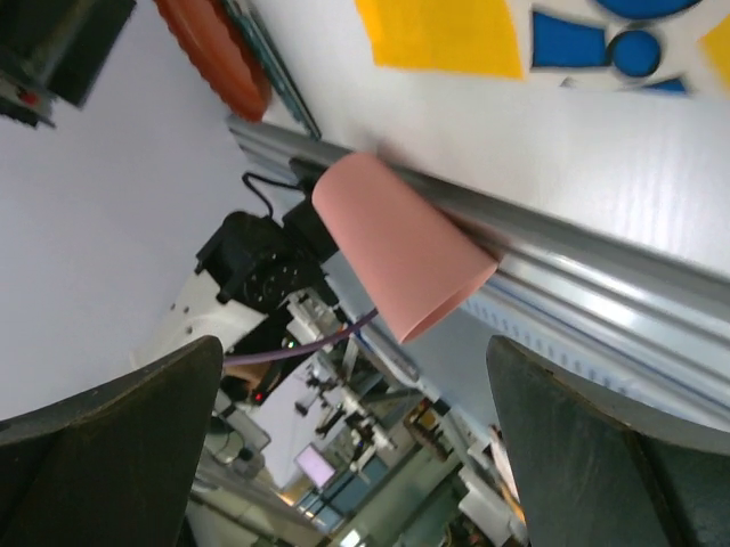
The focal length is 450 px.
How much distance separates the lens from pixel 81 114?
0.550 m

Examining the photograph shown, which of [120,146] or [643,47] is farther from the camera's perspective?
[120,146]

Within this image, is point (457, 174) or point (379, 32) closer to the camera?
point (379, 32)

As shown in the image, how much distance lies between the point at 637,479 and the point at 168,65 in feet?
2.203

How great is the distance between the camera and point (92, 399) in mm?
88

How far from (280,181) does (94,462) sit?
22.76 inches

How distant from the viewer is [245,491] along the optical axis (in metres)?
0.741

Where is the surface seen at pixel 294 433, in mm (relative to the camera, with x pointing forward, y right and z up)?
(2955, -465, -1036)

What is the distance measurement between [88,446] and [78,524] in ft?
0.040

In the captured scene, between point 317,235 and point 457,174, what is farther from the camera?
point 317,235

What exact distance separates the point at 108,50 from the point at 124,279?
453 mm

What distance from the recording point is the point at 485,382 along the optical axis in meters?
0.529

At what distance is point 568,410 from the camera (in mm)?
91

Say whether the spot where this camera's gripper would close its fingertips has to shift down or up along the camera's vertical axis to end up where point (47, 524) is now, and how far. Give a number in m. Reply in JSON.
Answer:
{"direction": "down", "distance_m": 0.017}

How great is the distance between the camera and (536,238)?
0.862 ft

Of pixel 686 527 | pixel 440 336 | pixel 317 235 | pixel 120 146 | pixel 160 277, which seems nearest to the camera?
pixel 686 527

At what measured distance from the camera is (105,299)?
65.6 centimetres

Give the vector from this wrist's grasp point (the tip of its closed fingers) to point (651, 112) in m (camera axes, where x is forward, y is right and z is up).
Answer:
(0.006, 0.104, 0.078)

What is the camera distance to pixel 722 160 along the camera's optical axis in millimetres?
148

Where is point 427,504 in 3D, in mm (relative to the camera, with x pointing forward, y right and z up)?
(3743, 524, -1914)

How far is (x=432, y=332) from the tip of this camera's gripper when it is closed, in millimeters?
420

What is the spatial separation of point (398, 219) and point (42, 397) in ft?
2.150

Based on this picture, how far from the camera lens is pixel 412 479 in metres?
3.769

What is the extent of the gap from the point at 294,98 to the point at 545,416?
0.351m

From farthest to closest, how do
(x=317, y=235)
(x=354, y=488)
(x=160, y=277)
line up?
(x=354, y=488) > (x=160, y=277) > (x=317, y=235)

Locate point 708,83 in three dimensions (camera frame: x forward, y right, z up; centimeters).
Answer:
(13.5, 10.5, 5.9)

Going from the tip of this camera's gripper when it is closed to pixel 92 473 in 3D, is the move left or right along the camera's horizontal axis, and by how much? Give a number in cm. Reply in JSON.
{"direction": "left", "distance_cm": 4.3}
